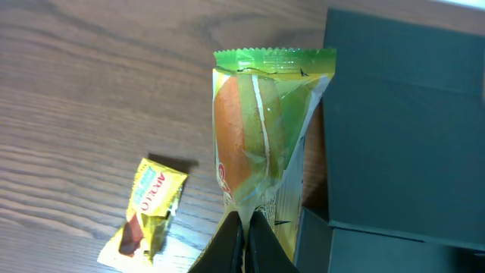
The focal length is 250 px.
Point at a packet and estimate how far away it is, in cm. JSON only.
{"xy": [126, 254], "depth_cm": 23.7}
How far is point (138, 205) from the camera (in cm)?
23.9
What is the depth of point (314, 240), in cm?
22.8
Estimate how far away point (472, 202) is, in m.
0.216
